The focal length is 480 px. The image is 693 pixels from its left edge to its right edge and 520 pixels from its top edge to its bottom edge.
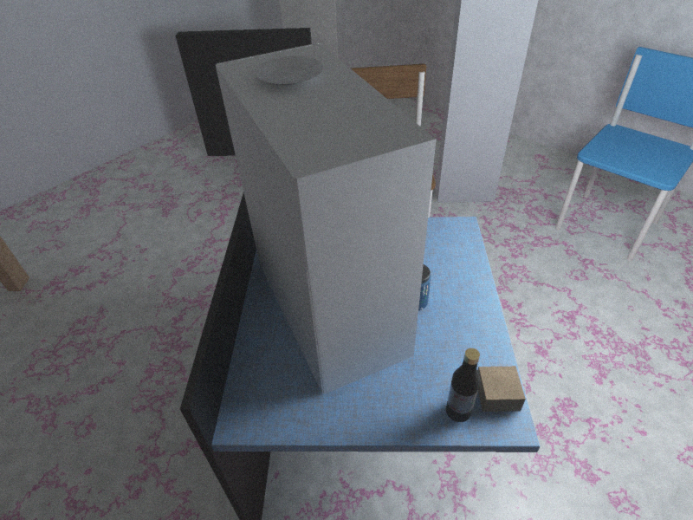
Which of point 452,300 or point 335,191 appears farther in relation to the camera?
point 452,300

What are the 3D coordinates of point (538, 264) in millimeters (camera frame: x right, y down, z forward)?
(973, 24, 2448)

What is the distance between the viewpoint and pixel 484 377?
115.4cm

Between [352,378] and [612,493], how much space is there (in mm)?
1115

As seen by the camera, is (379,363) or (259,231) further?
(259,231)

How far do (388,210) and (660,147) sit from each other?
2.108 metres

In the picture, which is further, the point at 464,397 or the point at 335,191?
the point at 464,397

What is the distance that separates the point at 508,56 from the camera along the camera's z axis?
7.390ft

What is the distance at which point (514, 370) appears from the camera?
116.5 cm

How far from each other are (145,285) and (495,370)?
6.173ft

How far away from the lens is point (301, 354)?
128.8 centimetres

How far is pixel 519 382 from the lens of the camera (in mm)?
1141

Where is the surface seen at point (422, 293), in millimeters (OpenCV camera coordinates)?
(208, 92, 1325)

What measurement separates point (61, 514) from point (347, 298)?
1426mm

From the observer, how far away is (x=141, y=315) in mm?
2300

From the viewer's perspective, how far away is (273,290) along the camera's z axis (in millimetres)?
1442

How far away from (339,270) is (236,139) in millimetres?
456

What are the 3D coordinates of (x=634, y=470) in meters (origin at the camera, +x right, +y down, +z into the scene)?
(1.014, 0.739, 1.699)

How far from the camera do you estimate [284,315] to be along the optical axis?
54.44 inches

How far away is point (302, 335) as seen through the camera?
3.915 ft

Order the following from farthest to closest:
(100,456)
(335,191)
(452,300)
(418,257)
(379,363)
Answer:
(100,456), (452,300), (379,363), (418,257), (335,191)

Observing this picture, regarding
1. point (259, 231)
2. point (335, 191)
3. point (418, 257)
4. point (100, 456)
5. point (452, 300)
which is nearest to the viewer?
point (335, 191)

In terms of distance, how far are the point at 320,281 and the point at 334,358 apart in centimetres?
26.6
